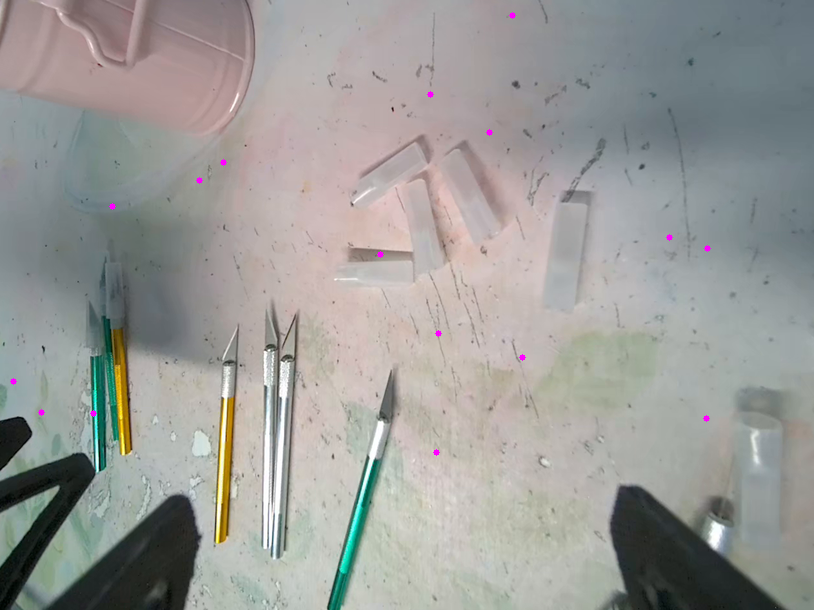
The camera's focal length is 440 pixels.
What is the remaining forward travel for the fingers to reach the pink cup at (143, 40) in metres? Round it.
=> About 0.16 metres.
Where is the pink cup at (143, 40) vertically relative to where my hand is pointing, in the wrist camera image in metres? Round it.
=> Moving 0.08 metres up aligns it.
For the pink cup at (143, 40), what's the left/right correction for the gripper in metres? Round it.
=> Close to 0.12 metres to the left.
